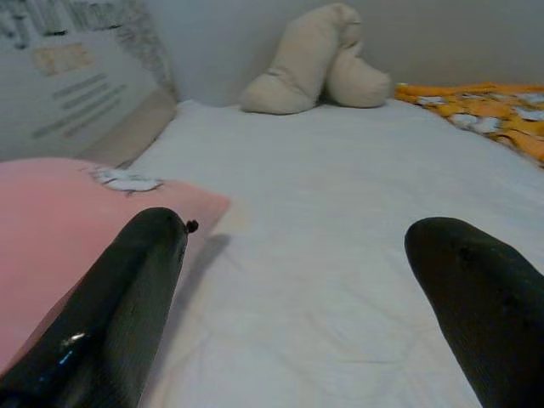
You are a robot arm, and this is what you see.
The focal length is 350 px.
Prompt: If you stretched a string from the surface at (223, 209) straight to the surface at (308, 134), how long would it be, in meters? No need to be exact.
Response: That's roughly 0.50 meters.

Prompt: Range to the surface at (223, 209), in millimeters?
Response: The camera is 404 millimeters from the surface at (223, 209).

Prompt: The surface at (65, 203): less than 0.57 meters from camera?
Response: yes

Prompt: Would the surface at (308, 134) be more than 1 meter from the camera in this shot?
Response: no

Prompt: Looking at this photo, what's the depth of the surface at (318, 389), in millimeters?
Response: It's 262 millimeters away.

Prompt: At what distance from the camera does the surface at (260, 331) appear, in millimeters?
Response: I'd estimate 315 millimeters.

